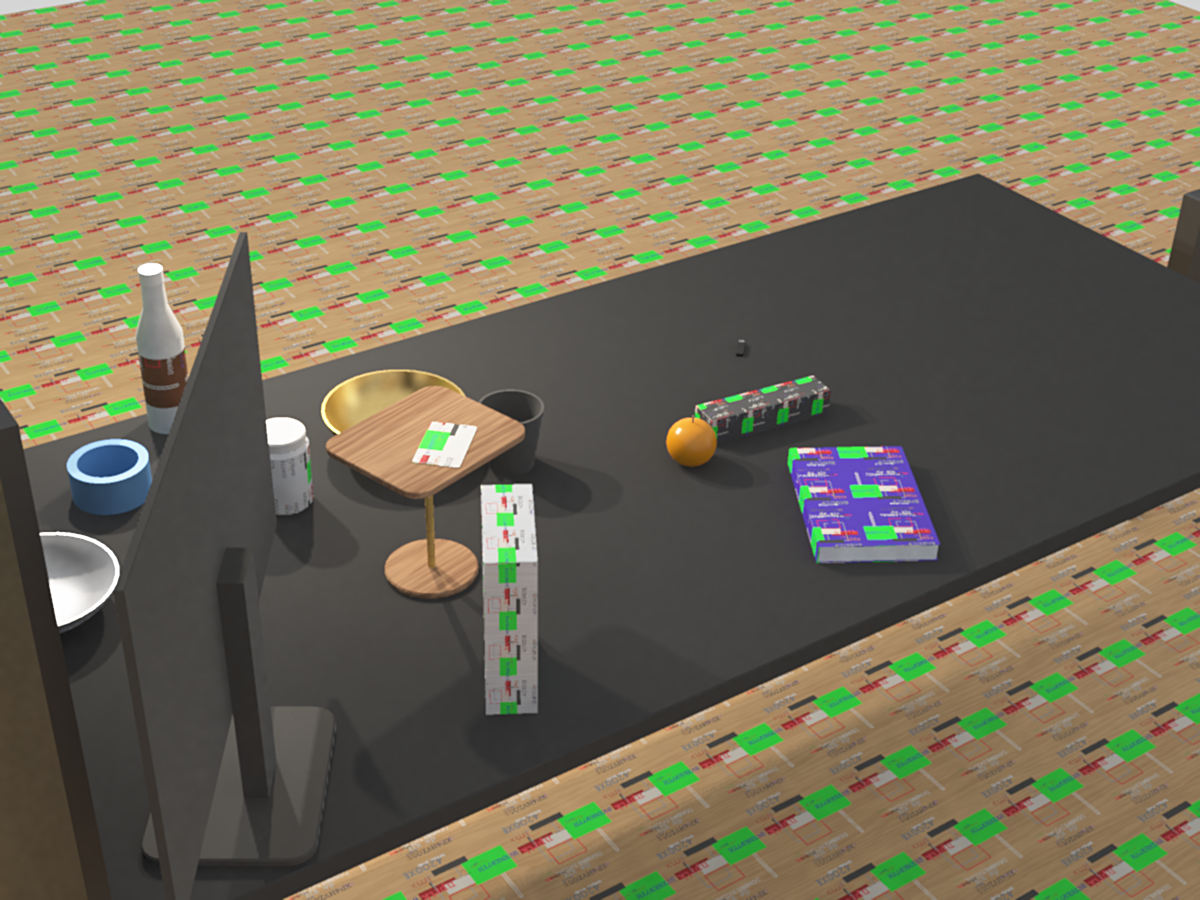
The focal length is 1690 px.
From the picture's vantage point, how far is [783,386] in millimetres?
2323

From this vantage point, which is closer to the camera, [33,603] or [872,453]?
[33,603]

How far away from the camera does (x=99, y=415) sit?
3.81 meters

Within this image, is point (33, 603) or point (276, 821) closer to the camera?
point (33, 603)

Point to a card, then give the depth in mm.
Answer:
(444, 444), 1903 mm

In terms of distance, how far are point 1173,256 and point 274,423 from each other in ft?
6.34

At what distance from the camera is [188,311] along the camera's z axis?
4229mm

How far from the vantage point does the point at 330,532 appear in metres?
2.08

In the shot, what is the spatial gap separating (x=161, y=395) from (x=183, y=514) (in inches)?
34.01

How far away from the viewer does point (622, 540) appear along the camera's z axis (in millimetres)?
2082

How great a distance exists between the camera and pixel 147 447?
2.23m

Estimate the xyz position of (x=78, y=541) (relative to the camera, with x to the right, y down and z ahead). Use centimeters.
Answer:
(-61.6, 10.8, 199.4)

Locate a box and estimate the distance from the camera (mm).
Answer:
(765, 408), 2278 mm

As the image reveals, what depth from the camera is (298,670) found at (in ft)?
6.12

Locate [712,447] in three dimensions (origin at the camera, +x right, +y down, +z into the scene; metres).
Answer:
(0.146, -0.003, 2.199)

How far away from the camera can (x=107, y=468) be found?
7.107ft

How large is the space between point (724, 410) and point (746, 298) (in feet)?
1.32

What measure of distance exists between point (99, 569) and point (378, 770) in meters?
0.47

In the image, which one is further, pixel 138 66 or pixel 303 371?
pixel 138 66
